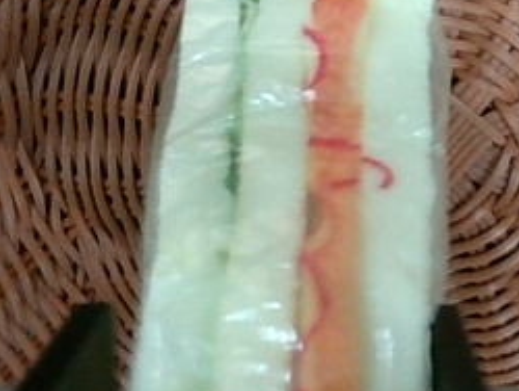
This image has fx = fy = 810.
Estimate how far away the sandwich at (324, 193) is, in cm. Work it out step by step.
Physical size ~ 5.2 cm
Endpoints: (151, 185), (443, 200)
Apparent size = sqrt((443 - 151)**2 + (200 - 185)**2) = 292 px
Distance from the camera = focal length * physical size / apparent size = 810 * 5.2 / 292 = 14.4 cm
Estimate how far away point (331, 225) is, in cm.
13.6
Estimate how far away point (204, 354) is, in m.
0.13
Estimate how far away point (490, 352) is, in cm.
22.9
